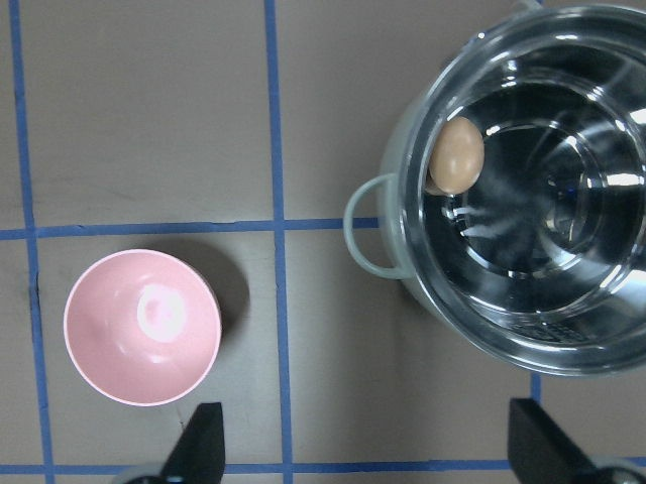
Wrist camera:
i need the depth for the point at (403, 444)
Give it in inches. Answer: 17.8 in
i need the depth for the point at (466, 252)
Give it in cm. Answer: 39.6 cm
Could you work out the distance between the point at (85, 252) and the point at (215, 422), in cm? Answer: 37.4 cm
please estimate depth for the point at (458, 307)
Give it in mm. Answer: 306 mm
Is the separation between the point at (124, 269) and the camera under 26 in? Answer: yes
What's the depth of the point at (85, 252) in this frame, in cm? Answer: 44.9 cm
